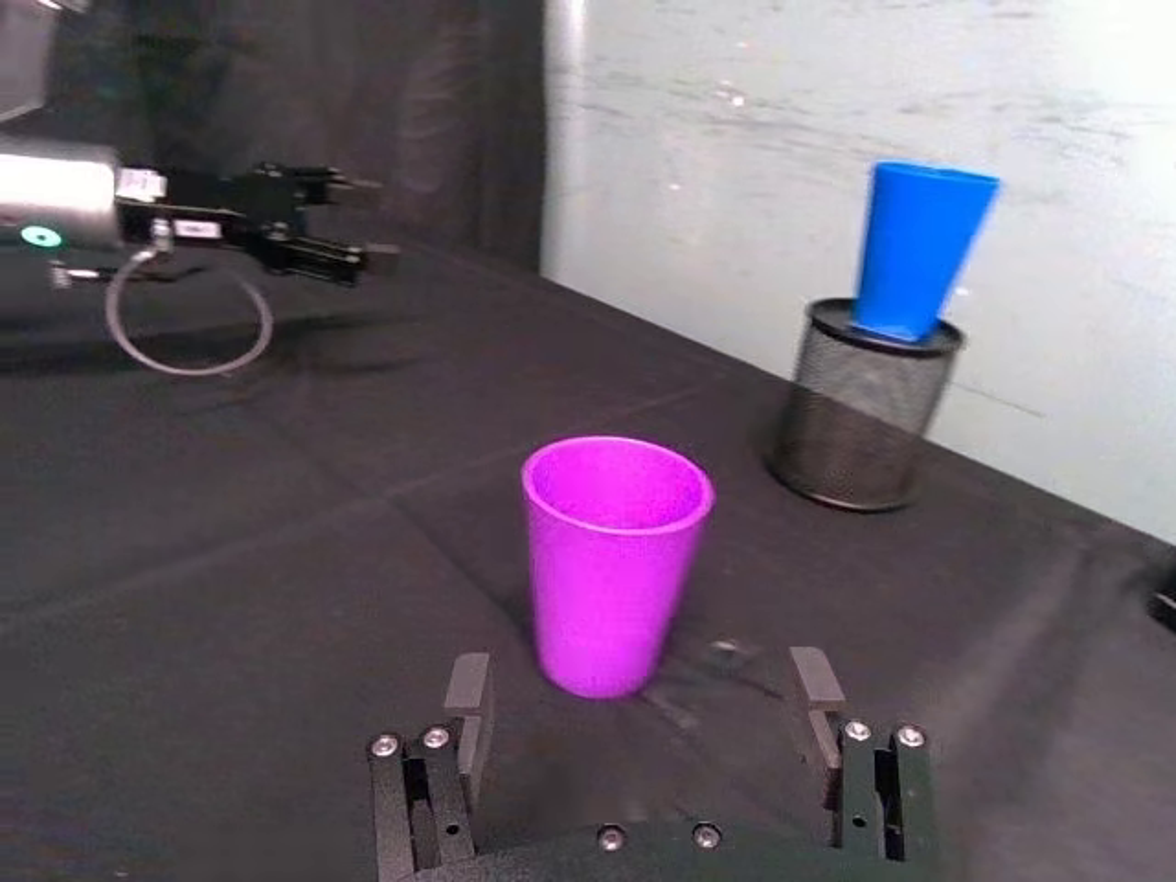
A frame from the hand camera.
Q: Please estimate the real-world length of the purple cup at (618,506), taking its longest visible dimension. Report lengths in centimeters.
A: 9.6 cm
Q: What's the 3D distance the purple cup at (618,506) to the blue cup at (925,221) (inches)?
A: 8.5 in
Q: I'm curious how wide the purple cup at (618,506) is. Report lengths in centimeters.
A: 5.3 cm
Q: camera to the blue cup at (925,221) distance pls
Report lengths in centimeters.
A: 35.6 cm
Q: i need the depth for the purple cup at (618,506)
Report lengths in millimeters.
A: 285 mm
